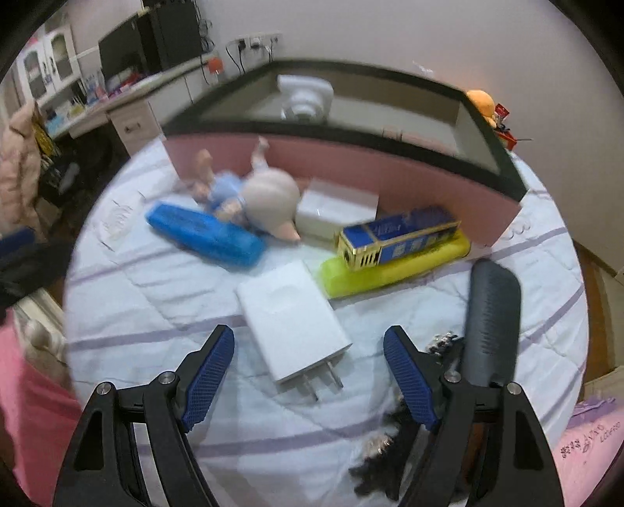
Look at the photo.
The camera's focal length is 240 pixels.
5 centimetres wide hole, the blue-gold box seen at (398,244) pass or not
Yes.
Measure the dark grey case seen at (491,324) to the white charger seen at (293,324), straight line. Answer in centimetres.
11.1
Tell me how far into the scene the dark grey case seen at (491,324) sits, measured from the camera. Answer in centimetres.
10.4
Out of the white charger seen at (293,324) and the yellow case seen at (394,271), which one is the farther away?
yellow case
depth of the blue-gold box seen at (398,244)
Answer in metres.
0.116
